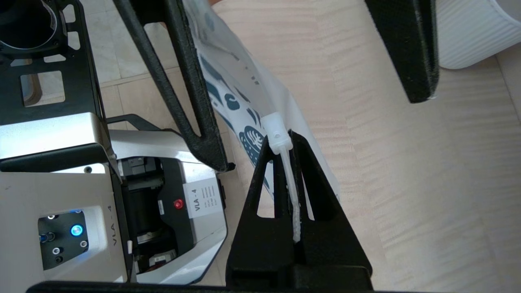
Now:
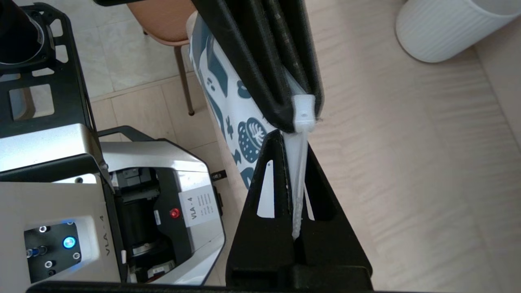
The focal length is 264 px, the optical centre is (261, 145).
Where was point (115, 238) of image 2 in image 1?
[122, 228]
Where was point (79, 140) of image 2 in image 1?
[90, 129]
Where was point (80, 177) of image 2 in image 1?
[89, 166]
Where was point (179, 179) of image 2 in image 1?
[184, 170]
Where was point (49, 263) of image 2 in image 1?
[56, 249]
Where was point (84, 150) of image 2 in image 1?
[94, 140]
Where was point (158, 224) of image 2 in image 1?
[162, 213]
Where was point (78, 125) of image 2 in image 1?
[88, 114]
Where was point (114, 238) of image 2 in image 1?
[121, 228]
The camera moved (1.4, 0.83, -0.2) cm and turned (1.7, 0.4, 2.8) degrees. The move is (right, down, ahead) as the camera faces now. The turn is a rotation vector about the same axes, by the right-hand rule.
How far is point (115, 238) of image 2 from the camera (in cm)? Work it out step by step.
Match in image 1: (122, 228)
Lens distortion: small
With the camera's turn undone = (122, 228) rotated by (-1.7, -0.4, -2.8) degrees = (123, 244)
Parallax in x = 123 − 115 = 8 px, too small to triangulate
Estimated depth ≈ 43.9 cm
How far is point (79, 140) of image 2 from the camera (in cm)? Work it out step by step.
Match in image 1: (90, 129)
Lens distortion: small
With the camera's turn undone = (90, 129) rotated by (-1.7, -0.4, -2.8) degrees = (87, 145)
Parallax in x = 87 − 79 = 8 px, too small to triangulate
Estimated depth ≈ 43.2 cm
